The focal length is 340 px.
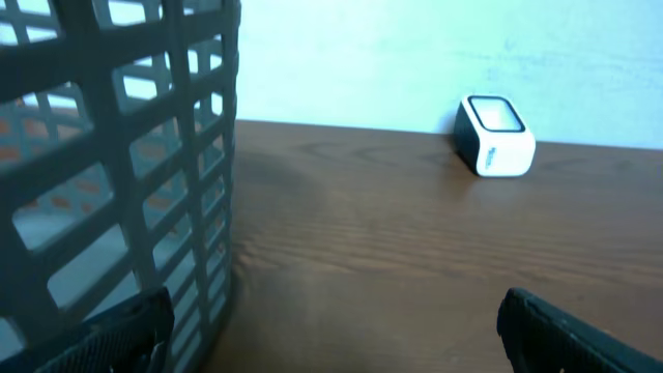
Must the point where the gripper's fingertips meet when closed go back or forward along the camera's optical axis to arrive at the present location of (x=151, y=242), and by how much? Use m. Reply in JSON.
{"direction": "forward", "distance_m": 0.029}

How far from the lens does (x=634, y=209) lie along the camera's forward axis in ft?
1.486

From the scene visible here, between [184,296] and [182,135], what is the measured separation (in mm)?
88

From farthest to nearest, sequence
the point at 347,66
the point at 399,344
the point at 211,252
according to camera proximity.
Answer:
the point at 347,66 > the point at 399,344 > the point at 211,252

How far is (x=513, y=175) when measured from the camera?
49.6 cm

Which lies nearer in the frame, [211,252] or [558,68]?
[211,252]

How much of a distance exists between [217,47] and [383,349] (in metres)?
0.232

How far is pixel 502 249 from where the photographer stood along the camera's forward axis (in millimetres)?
364

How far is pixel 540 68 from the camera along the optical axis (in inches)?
22.00

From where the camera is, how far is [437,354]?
255 millimetres

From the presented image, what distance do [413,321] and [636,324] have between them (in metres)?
0.203

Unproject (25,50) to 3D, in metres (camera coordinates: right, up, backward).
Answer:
(-0.063, 0.028, -0.068)

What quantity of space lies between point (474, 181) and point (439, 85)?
0.624ft

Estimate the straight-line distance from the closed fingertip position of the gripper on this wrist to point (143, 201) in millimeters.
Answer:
73

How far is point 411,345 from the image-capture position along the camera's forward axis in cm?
26.0

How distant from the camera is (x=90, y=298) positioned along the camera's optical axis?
102 millimetres

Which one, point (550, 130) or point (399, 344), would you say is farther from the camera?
point (550, 130)

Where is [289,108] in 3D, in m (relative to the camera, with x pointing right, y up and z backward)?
(-0.079, 0.139, -0.595)

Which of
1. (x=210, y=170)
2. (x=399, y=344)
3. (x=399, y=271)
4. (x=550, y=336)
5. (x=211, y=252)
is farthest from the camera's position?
(x=399, y=271)

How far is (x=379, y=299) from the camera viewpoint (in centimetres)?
29.4

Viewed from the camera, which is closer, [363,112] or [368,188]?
[368,188]

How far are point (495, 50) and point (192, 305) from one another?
1.875ft

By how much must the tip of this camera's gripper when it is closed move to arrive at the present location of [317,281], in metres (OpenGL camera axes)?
(-0.014, -0.051, -0.210)

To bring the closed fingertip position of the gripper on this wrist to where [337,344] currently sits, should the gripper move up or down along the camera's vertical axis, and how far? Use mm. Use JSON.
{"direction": "down", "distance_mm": 86}

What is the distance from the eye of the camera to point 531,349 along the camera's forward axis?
0.077m

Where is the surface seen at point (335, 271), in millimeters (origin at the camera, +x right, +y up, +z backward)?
(1, -80, -316)

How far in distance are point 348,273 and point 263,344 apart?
10.1cm
